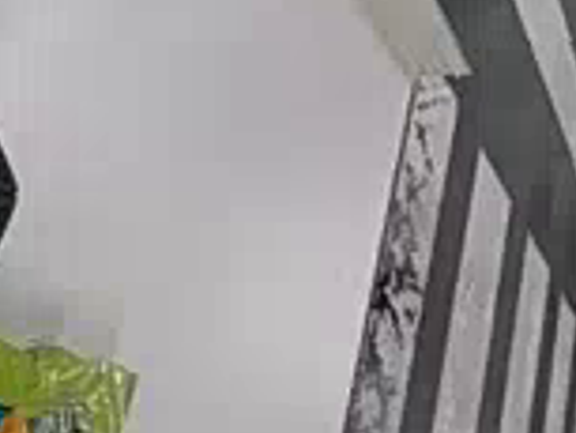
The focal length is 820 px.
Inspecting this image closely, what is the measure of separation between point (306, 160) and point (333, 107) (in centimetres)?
4.8

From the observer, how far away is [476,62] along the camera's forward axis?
3291mm

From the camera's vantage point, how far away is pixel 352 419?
93.54 inches

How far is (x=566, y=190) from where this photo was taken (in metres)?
4.940

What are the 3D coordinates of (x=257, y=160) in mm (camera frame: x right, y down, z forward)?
(-17, -31, 440)

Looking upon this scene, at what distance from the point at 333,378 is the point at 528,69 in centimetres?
379.2

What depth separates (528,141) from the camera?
408.8cm

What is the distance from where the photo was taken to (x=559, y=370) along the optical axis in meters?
4.891

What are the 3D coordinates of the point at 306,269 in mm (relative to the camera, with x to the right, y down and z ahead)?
(11, 31, 490)

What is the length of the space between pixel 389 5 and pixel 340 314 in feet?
0.683

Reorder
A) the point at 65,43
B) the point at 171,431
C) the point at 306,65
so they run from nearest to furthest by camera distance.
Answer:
the point at 65,43 → the point at 171,431 → the point at 306,65

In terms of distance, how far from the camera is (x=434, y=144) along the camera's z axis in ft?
9.439

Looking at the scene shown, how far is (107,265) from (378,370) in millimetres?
2263

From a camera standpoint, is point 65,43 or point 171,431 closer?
point 65,43

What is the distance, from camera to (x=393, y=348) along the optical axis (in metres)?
2.625

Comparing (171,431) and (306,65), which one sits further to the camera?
(306,65)

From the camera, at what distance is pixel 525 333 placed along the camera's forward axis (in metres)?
4.167

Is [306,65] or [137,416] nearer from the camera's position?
[137,416]

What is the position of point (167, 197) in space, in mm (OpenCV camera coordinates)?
(-55, -9, 372)

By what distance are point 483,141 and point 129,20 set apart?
318.4 cm

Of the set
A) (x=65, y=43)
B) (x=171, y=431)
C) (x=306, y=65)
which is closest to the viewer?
(x=65, y=43)

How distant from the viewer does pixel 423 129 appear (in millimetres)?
2769

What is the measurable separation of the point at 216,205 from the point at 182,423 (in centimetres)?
10.6
